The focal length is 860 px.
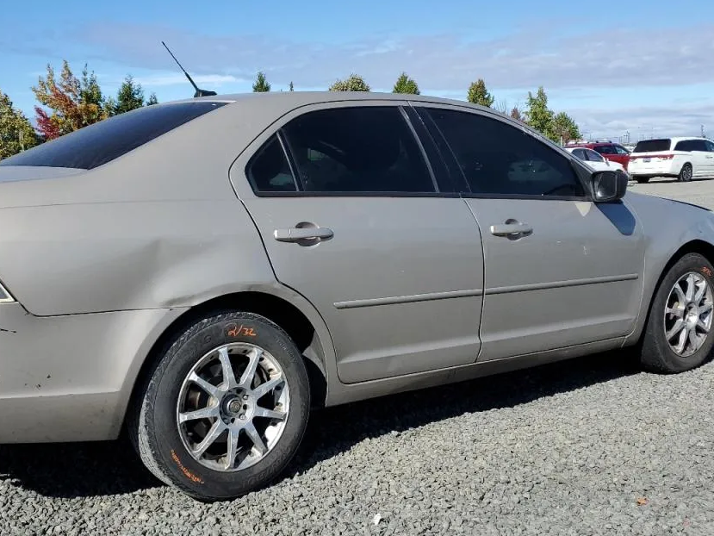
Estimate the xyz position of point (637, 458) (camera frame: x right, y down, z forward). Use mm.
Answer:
(1195, 818, 3769)

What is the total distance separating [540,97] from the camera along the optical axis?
2540 inches

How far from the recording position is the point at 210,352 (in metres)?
3.18

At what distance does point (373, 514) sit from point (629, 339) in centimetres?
228

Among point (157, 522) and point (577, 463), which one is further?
point (577, 463)

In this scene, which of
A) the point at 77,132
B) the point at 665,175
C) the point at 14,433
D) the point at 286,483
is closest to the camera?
the point at 14,433

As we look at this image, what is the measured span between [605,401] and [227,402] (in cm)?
227

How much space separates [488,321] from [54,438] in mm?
2065

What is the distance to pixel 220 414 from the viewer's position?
3.23 metres

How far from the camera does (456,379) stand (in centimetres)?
414

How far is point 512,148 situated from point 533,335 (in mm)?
974

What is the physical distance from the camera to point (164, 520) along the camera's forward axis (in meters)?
3.11

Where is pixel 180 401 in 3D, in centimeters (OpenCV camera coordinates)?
(-66, 49, 313)

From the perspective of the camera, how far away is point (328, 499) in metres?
3.33

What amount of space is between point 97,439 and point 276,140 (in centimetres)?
143

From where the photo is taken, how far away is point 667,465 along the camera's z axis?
3.70 metres

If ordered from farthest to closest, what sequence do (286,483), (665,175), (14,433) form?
(665,175)
(286,483)
(14,433)

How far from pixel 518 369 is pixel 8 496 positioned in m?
2.52

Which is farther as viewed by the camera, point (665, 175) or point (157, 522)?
point (665, 175)

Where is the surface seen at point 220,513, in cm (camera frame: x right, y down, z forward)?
(-52, 93, 319)

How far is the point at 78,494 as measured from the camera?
3.32 m

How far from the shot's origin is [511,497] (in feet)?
11.0

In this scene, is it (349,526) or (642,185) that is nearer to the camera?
(349,526)
